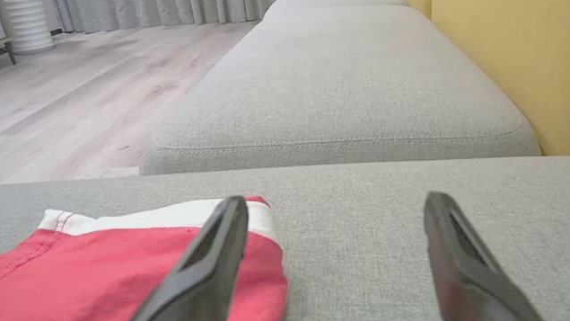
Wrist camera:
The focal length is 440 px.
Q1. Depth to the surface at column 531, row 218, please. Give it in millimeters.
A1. approx. 308 millimetres

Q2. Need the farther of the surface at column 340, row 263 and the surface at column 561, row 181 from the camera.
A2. the surface at column 561, row 181

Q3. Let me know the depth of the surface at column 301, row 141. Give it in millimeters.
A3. approx. 584 millimetres

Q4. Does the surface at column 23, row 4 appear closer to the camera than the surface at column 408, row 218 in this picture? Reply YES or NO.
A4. NO

